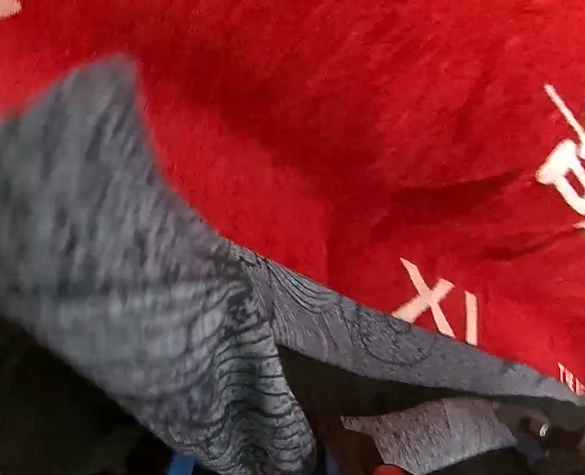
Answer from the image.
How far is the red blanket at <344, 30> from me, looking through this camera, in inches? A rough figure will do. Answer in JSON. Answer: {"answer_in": 6}
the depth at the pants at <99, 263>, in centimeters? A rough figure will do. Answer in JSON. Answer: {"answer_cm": 8}
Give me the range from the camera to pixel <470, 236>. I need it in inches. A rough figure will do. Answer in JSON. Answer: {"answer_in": 11}
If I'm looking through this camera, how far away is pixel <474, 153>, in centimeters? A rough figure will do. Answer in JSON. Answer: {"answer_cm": 21}
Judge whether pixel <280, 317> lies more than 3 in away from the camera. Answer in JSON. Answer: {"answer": true}
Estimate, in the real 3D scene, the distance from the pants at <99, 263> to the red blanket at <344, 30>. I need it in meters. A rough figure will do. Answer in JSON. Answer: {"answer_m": 0.14}
